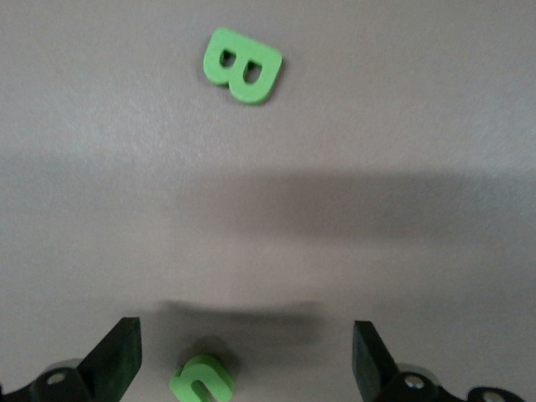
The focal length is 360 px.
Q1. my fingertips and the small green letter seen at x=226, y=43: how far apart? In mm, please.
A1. 129 mm.

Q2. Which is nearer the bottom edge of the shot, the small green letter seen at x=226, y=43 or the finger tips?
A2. The finger tips.

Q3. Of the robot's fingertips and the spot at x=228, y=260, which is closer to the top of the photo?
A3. The spot at x=228, y=260.

